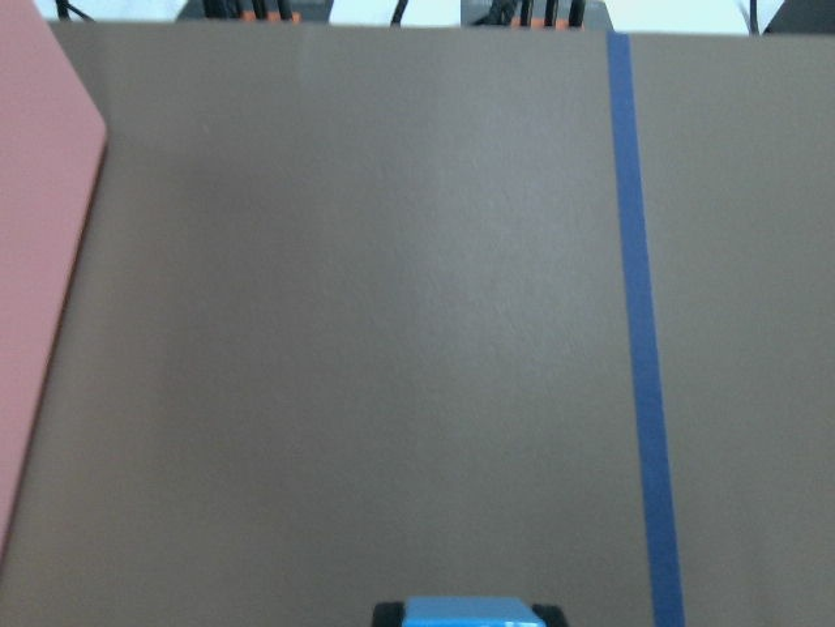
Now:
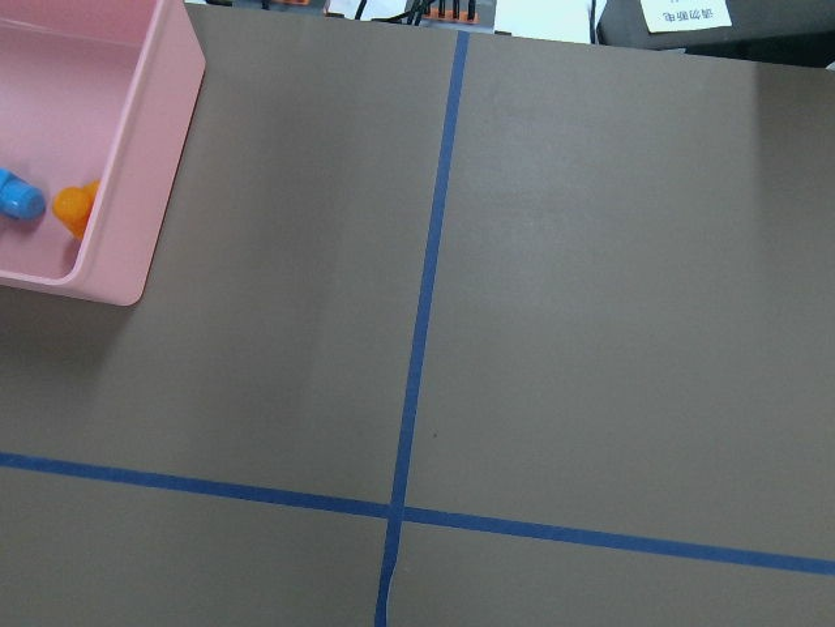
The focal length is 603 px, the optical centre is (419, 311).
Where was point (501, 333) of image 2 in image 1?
out of view
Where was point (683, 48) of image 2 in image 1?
out of view
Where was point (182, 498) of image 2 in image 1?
out of view
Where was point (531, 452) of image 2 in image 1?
out of view
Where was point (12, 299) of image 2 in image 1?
out of view
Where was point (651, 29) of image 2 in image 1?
out of view
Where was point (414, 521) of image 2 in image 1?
out of view
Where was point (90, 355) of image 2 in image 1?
out of view
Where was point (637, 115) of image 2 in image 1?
out of view
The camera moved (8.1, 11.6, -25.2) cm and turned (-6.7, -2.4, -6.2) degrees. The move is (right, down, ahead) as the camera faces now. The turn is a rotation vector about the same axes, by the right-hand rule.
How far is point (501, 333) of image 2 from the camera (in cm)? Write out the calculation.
Match in image 1: out of view, so can't triangulate
Depth ≈ 45.9 cm
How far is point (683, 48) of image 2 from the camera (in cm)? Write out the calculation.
Match in image 1: out of view, so can't triangulate
Depth ≈ 56.8 cm
